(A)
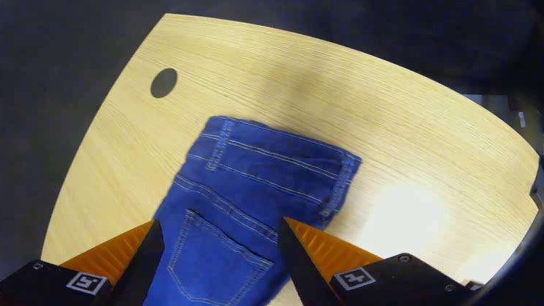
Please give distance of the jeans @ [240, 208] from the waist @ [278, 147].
Around 2.8 inches

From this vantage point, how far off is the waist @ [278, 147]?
Around 8.4 inches

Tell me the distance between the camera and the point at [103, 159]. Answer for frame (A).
Around 11.6 inches

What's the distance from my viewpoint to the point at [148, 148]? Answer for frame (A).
Around 10.6 inches

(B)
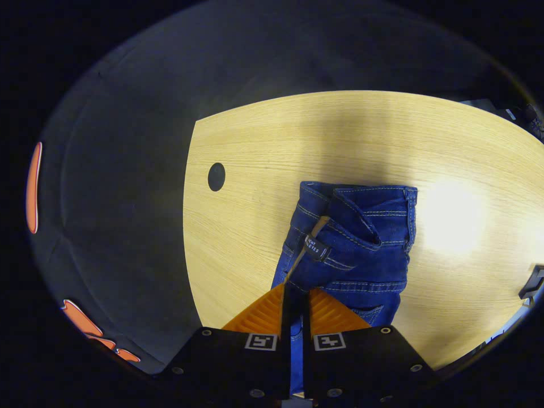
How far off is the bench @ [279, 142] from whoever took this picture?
Around 9.2 inches

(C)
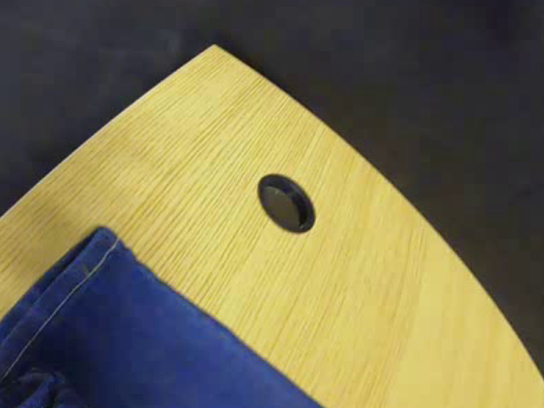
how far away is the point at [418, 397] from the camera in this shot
Around 15.3 inches

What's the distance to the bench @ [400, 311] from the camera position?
Around 16.7 inches

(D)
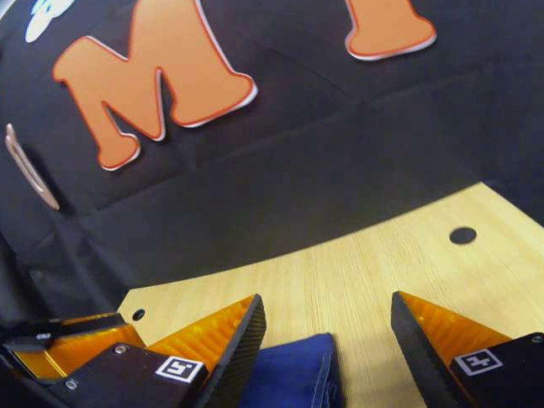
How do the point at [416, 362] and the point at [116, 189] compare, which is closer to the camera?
The point at [416, 362]

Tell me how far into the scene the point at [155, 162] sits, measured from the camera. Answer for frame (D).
Around 17.5 inches

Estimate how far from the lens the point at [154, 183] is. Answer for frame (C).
Around 12.6 inches

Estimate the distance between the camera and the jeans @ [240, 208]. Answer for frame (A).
Around 8.2 inches

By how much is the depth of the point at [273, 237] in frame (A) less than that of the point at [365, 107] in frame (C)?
9.3 inches

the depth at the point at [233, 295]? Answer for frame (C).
Around 12.2 inches

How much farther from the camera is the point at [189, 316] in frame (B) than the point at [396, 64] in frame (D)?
3.6 inches

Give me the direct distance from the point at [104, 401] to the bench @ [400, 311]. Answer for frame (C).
Around 12.3 inches

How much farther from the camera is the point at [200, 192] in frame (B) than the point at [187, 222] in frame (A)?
5.3 inches

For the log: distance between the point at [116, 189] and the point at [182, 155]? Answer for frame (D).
Around 7.4 inches

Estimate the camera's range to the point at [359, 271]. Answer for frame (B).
Around 4.5 inches

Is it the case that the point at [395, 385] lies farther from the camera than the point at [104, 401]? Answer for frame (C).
Yep

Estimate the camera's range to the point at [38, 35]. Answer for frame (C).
Around 15.9 inches

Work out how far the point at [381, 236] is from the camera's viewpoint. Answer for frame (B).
Around 4.9 inches

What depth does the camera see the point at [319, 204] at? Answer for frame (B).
Around 7.4 inches

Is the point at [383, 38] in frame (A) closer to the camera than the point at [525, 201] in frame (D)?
Nope

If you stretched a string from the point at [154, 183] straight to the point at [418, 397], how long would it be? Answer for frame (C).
Around 13.2 inches

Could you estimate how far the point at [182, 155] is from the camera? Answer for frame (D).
Around 17.1 inches

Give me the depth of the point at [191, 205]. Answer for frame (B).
Around 14.9 inches

